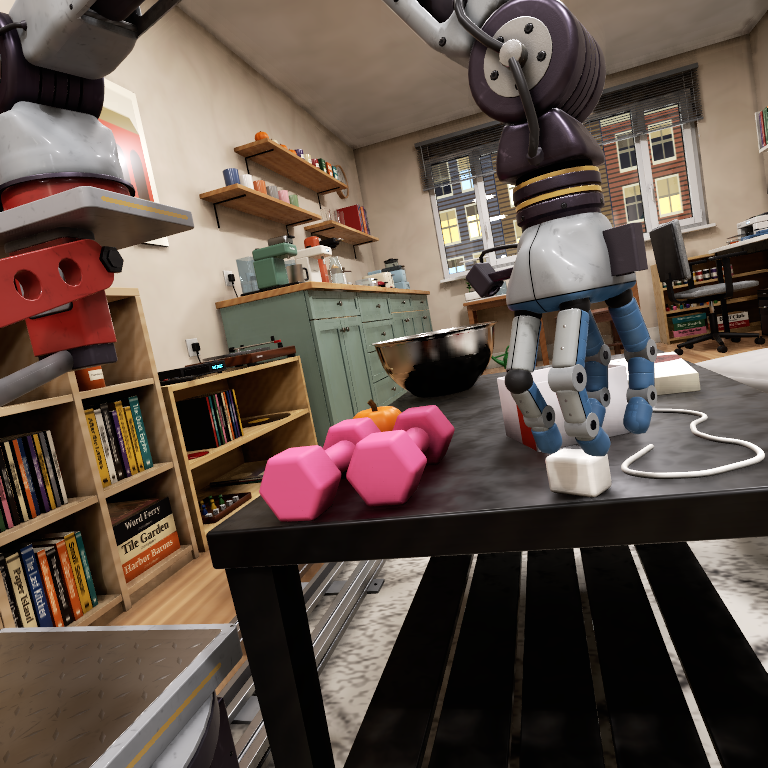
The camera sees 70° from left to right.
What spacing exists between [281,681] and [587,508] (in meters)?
0.322

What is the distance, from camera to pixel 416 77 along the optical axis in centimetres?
426.8

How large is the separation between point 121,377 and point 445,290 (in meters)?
4.285

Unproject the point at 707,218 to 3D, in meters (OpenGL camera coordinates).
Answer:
(2.922, 1.495, -4.924)

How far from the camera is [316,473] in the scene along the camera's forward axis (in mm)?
464

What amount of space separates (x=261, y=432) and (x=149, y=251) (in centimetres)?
95.8

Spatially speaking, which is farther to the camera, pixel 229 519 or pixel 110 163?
pixel 110 163

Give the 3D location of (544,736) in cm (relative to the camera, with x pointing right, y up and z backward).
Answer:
(15.5, -34.1, -52.7)

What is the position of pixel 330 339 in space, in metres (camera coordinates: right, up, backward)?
(-0.284, 0.236, -2.896)

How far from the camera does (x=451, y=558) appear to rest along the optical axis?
0.952 metres

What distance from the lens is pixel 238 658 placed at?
657mm

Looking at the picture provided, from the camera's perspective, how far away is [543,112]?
1.156 feet

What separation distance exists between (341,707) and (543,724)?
18.26 inches

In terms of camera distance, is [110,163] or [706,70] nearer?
[110,163]

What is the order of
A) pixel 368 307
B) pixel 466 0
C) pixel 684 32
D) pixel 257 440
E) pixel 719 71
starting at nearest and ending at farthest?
pixel 466 0, pixel 257 440, pixel 368 307, pixel 684 32, pixel 719 71

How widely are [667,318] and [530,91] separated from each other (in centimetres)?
526.2

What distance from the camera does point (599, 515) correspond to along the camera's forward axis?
15.62 inches

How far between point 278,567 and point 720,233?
558.8 centimetres

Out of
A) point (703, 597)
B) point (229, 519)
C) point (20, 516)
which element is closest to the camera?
point (229, 519)

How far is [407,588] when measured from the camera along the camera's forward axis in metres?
1.258

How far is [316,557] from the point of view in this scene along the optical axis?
0.465m

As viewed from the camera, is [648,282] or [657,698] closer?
[657,698]

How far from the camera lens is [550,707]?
56.3cm
